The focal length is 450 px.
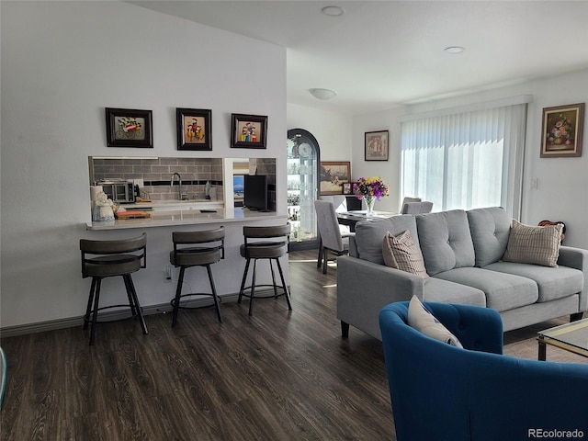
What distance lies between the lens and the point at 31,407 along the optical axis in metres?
2.64

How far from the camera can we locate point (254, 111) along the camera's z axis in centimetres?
466

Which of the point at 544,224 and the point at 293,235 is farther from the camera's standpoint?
the point at 293,235

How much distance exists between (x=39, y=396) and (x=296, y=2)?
3.33 metres

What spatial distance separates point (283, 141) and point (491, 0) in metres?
2.36

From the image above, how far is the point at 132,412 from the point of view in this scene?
102 inches

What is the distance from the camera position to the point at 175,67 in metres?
4.24

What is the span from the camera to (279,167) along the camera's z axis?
485cm

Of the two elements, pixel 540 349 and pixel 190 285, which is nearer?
pixel 540 349

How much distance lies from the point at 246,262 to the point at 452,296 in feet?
6.85

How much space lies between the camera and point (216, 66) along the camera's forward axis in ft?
14.5

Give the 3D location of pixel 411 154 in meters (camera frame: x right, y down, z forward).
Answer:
(1.77, -1.00, 6.80)

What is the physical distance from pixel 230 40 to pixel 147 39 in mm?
805

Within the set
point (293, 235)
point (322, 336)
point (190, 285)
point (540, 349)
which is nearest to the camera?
point (540, 349)

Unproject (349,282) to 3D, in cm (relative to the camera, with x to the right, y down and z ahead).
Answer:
(43, 48, 351)

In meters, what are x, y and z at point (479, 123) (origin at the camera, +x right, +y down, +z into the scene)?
(2.35, -1.23, 5.69)

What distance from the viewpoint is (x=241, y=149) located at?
15.2 feet

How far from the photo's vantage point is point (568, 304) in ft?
12.3

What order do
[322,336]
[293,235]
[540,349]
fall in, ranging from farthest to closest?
[293,235]
[322,336]
[540,349]

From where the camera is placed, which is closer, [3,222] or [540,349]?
[540,349]

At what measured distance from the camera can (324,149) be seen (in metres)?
7.62

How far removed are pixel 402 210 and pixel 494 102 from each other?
67.0 inches

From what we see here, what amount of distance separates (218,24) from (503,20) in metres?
2.50
